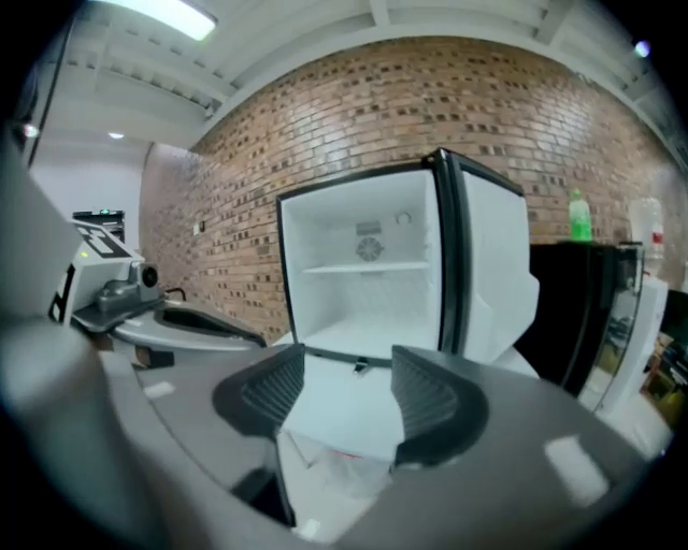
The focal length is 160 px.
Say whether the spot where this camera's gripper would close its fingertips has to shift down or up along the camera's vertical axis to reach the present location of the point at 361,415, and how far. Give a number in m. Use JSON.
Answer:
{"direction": "down", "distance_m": 0.243}

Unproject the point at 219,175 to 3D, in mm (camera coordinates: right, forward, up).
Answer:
(-1058, 1036, 787)

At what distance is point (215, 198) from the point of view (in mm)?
1080

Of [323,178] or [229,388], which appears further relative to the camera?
[323,178]

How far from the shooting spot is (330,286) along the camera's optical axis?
628 mm

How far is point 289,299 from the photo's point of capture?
44.2 cm

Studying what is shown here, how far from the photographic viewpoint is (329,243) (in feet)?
1.984

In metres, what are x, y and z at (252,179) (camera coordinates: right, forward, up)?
(-0.634, 0.917, 0.604)

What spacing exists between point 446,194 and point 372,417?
17.54 inches

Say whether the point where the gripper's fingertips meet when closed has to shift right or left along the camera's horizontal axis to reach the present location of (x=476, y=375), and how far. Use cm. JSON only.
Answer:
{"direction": "right", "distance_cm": 5.6}

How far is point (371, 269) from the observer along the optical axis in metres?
0.390

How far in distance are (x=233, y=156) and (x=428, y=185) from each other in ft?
4.696

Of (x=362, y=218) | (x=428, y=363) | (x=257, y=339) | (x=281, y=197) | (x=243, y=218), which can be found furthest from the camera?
(x=243, y=218)

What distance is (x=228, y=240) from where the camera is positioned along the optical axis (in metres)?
1.071

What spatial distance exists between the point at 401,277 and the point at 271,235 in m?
0.784

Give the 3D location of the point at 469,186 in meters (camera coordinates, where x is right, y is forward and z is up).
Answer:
(0.225, 0.236, 0.153)

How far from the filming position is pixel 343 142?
69.7 cm

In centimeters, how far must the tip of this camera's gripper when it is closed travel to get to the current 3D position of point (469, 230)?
28.6

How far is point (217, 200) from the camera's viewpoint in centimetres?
107.3

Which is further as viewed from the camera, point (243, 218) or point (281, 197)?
point (243, 218)

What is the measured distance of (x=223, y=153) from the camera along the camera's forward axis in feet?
3.284

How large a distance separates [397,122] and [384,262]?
0.691 metres

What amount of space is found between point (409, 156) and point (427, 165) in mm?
466

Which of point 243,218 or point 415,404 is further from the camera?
point 243,218

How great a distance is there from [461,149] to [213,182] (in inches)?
69.92

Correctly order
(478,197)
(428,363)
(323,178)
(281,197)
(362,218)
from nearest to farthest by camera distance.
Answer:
(428,363), (478,197), (281,197), (362,218), (323,178)

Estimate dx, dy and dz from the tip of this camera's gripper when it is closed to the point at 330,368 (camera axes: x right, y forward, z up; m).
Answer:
(-0.037, 0.300, -0.223)
